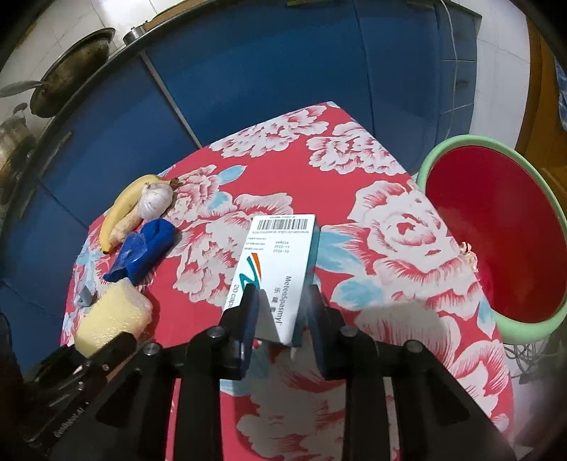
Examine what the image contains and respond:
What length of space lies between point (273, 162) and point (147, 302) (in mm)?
194

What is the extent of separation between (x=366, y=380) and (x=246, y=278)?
10.3 cm

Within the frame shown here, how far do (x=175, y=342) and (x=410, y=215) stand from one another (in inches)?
8.38

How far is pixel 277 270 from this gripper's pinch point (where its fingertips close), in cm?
1.7

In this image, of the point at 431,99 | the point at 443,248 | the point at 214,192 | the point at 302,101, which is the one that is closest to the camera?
the point at 443,248

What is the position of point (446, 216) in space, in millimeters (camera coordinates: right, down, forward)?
(270, -30, 282)

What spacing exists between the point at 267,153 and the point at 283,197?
0.280 ft

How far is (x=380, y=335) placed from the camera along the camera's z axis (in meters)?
0.111

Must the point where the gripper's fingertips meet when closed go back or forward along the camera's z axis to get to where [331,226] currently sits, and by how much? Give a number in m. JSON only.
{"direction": "forward", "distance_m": 0.036}

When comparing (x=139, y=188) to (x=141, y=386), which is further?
(x=139, y=188)

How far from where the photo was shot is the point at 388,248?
0.140 meters

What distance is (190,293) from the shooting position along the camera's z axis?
0.557 feet

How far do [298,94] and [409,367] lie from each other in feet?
1.684

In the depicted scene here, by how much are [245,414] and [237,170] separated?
9.57 inches

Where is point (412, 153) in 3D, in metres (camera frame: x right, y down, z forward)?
(0.510, -0.320, 0.699)

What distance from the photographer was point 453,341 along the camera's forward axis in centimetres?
9.0

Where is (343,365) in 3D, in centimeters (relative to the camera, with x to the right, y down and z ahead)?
(2.1, 4.5, 6.4)

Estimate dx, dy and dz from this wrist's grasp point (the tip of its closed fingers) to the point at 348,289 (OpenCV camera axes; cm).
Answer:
(4.2, -0.1, 0.5)

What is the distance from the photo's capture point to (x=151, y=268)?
200mm

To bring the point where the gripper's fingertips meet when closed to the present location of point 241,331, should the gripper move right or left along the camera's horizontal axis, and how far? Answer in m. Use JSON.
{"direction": "left", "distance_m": 0.018}

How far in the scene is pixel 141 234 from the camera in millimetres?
190

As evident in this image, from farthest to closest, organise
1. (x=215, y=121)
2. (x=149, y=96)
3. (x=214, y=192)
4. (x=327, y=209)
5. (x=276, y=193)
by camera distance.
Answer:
(x=215, y=121), (x=149, y=96), (x=214, y=192), (x=276, y=193), (x=327, y=209)

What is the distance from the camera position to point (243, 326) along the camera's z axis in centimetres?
8.5

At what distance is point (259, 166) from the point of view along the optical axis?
0.786ft

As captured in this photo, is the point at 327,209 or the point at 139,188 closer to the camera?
the point at 327,209

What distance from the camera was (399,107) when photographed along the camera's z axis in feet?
1.721

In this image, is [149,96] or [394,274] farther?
[149,96]
